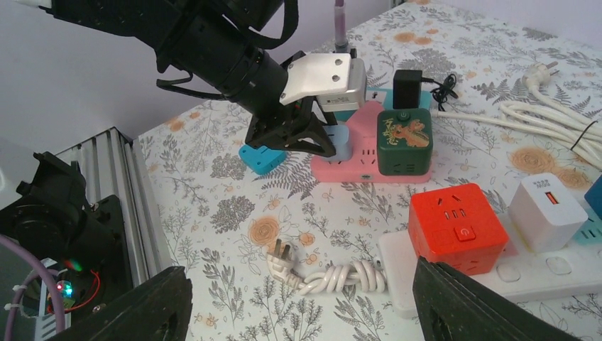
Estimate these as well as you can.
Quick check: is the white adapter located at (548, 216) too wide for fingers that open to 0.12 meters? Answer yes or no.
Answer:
no
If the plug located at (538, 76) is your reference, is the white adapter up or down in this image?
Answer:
down
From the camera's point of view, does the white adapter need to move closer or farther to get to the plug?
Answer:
farther
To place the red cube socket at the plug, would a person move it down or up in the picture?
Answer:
up
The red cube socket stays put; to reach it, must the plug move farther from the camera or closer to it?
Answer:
closer
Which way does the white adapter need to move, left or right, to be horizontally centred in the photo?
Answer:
left
